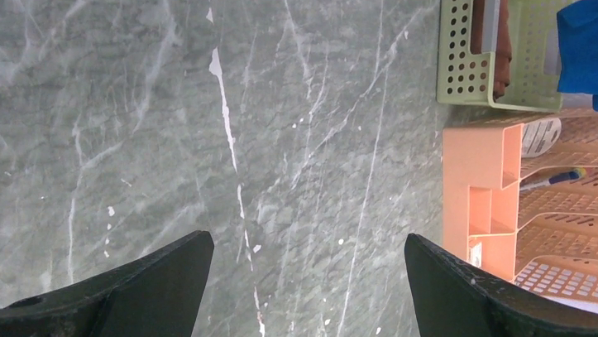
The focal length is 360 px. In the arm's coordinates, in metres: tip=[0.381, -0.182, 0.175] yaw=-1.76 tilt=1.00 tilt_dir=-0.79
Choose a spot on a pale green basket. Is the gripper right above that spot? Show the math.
Pale green basket: at (465, 69)
Where the gripper would land: (168, 196)
Error right in the picture ≈ 0.362 m
Error up in the picture ≈ 0.144 m
Picture right, in the arm's axes = (cos(yaw), sin(yaw)) = (cos(-1.76), sin(-1.76)) = (-0.188, -0.982)
Picture up, in the arm's axes = (-sin(yaw), cos(yaw)) = (0.982, -0.188)
Move = error right × picture right + error up × picture up = 0.362 × (-0.188, -0.982) + 0.144 × (0.982, -0.188) = (0.073, -0.383) m
Goal = tip + move = (0.381, -0.182) + (0.073, -0.383) = (0.454, -0.565) m
Distance to move = √(0.073² + (-0.383)²) = 0.390 m
Lined up (within 0.02 m)? 0.390 ≥ 0.02, so no
